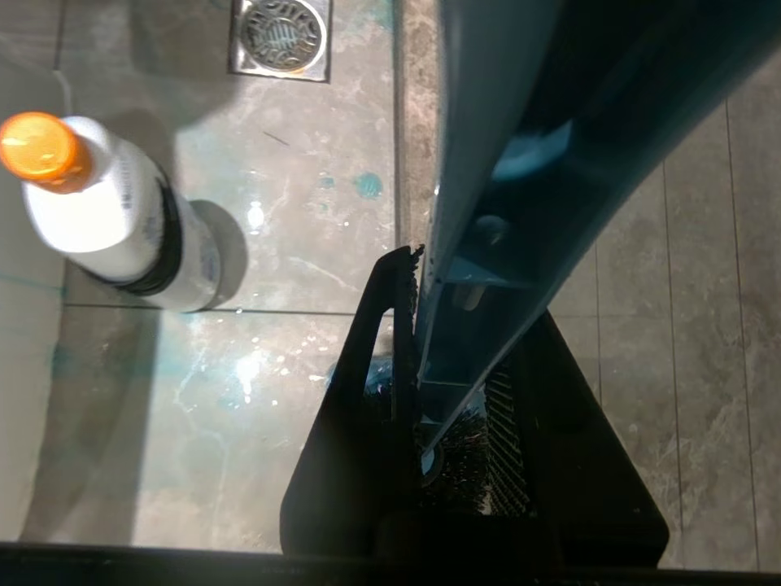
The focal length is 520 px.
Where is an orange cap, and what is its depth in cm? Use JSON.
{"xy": [41, 151], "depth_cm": 24.4}
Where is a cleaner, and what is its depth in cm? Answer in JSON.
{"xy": [111, 216], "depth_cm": 28.5}
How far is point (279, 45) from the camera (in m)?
0.53
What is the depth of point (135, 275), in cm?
32.8
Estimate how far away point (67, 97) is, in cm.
49.0
